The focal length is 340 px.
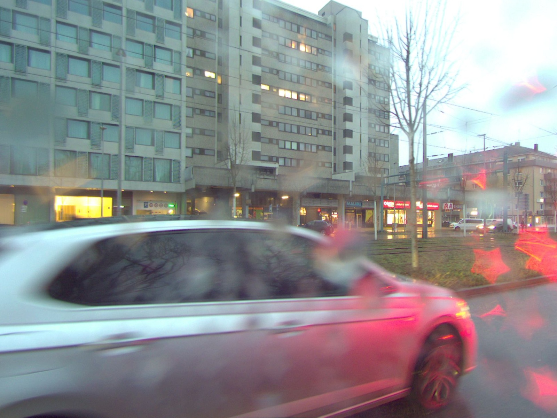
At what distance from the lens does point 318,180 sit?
44042 mm

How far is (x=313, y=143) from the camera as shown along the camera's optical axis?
197 feet

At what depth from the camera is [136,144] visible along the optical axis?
34748mm

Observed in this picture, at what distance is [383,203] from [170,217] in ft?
101

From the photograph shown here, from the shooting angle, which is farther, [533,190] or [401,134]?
[533,190]

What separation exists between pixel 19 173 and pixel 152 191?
37.7 ft

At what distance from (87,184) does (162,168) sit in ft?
25.6

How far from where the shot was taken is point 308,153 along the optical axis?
2331 inches

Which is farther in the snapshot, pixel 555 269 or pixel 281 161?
pixel 281 161

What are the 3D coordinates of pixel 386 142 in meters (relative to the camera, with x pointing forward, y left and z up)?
(68.62, -21.89, 12.78)

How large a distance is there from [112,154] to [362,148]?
1677 inches

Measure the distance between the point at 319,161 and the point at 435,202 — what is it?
68.9 ft

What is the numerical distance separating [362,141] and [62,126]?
46.3 m

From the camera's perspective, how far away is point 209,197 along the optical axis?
5251 centimetres

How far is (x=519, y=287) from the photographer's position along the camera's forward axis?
7072 mm

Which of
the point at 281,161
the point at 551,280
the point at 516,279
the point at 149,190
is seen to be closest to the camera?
the point at 516,279

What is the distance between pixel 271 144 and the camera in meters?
55.5

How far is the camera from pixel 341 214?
157 feet

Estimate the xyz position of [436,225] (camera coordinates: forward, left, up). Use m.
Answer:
(58.77, -27.49, -2.69)

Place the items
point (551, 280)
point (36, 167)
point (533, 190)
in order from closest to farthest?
point (551, 280) → point (36, 167) → point (533, 190)

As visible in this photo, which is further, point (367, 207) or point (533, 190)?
point (533, 190)

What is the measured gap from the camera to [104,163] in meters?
33.6

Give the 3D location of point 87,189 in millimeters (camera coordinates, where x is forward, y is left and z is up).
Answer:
(34470, 18943, 1824)
